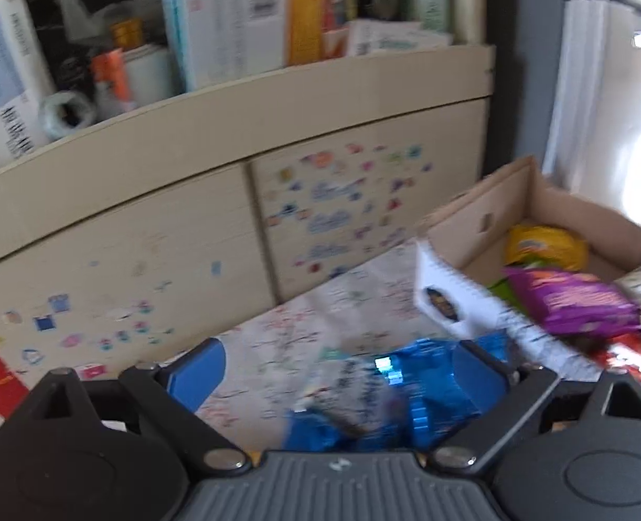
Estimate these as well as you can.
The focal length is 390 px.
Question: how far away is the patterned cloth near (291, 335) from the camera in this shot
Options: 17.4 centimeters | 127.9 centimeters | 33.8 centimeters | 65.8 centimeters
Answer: 33.8 centimeters

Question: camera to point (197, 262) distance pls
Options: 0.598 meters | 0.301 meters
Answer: 0.301 meters

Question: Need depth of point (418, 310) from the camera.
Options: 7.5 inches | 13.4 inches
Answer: 13.4 inches

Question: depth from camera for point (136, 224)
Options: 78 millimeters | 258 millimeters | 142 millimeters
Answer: 258 millimeters

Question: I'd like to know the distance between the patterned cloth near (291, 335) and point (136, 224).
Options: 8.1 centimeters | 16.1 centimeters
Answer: 16.1 centimeters

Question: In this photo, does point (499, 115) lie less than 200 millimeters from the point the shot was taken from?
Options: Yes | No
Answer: No

